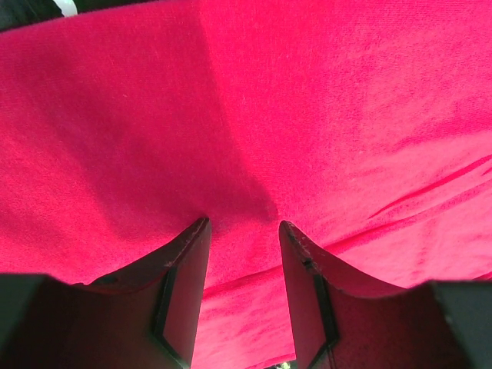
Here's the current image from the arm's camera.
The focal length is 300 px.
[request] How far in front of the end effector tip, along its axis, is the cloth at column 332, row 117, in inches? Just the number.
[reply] 1.1
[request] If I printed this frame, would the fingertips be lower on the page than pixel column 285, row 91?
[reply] yes
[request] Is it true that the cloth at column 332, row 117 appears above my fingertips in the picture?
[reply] yes
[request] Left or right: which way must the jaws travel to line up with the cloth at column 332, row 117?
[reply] right
